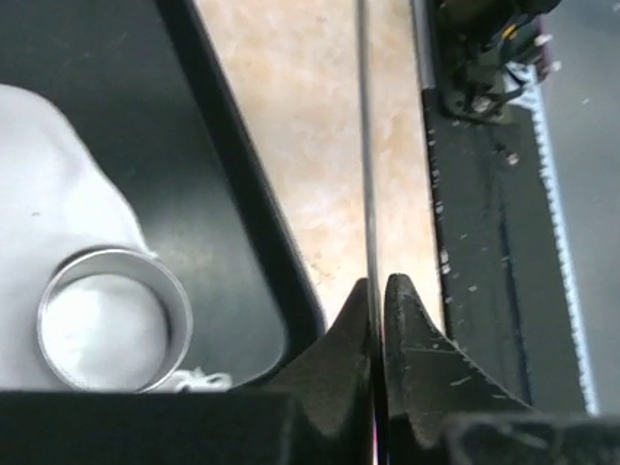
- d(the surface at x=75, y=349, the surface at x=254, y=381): 9.6 cm
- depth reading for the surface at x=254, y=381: 36.6 cm
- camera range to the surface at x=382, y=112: 47.2 cm
